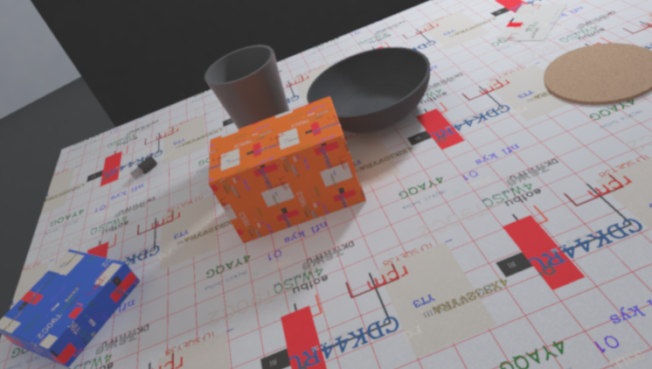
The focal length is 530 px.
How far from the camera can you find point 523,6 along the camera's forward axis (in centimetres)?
65.1

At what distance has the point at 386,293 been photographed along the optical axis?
0.387 m

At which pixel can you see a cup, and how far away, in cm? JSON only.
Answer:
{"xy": [250, 90], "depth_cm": 51.1}

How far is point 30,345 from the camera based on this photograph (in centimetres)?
43.6

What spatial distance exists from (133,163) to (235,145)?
0.248 metres

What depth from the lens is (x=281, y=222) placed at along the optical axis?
1.539ft

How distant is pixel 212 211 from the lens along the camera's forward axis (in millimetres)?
529

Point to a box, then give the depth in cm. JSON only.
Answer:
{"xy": [68, 306], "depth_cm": 44.3}

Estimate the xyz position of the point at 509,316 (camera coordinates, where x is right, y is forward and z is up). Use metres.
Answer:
(0.119, 0.343, -0.086)

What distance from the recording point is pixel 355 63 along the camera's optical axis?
1.956 ft

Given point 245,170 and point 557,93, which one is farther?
point 557,93

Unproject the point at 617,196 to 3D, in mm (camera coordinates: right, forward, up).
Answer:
(215, 389, -9)

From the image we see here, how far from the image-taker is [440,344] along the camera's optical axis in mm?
343

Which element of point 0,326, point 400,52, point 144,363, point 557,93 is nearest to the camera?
point 144,363

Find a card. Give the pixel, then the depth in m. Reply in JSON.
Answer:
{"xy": [532, 22], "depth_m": 0.615}

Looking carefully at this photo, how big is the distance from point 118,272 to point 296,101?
294 mm

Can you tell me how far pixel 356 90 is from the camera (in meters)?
0.598

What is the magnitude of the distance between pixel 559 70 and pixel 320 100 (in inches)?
9.57

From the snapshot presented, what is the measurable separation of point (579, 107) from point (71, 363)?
48.7cm

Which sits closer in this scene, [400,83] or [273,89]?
[273,89]
